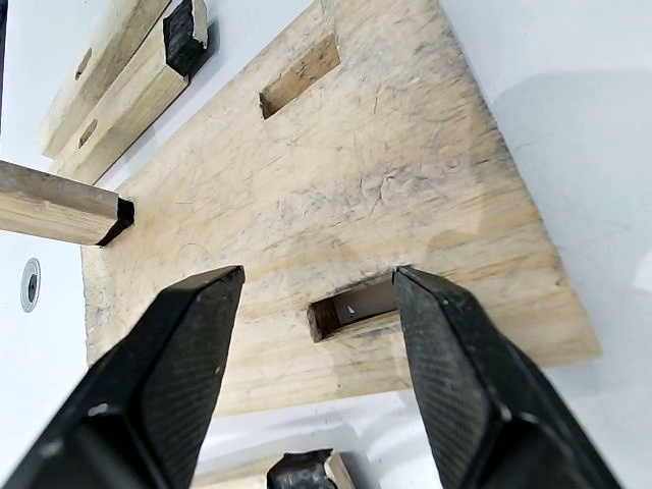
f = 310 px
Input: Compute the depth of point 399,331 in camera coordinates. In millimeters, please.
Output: 99 mm from the camera.
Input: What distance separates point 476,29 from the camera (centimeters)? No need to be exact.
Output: It's roughly 11 cm from the lens.
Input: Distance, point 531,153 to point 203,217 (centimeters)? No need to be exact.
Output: Estimated: 14 cm.
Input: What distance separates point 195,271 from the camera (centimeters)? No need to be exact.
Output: About 15 cm from the camera.
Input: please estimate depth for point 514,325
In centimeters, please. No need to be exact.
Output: I'd say 8 cm.
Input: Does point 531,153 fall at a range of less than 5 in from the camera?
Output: yes
